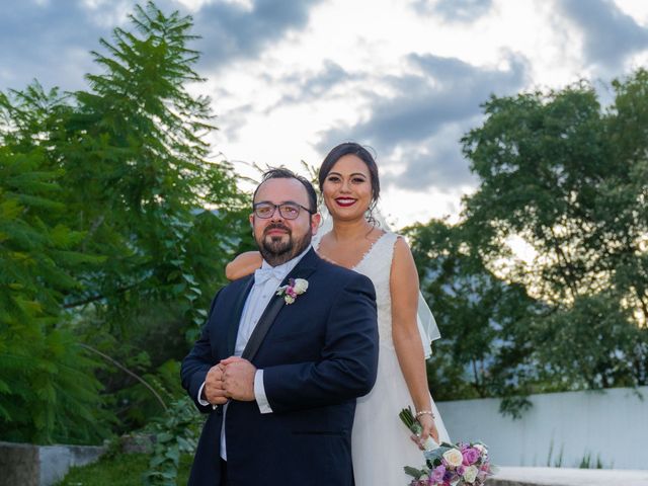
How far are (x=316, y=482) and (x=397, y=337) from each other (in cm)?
114

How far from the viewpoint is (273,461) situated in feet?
10.2

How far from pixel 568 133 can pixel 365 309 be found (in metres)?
25.5

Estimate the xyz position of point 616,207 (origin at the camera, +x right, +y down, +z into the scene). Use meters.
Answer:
(7.82, -0.96, 25.81)

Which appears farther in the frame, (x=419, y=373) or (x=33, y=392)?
(x=33, y=392)

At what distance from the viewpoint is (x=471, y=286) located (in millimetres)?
31000

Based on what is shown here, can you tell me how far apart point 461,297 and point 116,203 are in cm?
2056

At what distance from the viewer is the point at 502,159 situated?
1101 inches

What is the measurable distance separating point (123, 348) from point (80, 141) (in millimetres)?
6301

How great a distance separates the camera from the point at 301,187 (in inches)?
130

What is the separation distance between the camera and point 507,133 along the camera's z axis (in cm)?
2745

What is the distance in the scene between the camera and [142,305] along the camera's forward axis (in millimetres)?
13844

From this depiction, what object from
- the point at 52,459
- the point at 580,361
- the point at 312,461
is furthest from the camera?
the point at 580,361

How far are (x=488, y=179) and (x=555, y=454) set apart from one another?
798cm

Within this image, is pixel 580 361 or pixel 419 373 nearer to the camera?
pixel 419 373

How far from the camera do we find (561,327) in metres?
24.4

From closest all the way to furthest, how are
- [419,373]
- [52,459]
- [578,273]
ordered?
1. [419,373]
2. [52,459]
3. [578,273]

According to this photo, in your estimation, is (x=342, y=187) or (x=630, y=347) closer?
(x=342, y=187)

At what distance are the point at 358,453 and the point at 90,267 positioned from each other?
30.5 ft

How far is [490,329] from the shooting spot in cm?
2956

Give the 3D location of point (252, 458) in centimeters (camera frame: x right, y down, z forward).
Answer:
(-23, 69, 311)

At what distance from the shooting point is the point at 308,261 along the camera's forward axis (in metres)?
3.34

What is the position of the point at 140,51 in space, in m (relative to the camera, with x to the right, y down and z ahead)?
(-2.35, -2.45, 12.34)
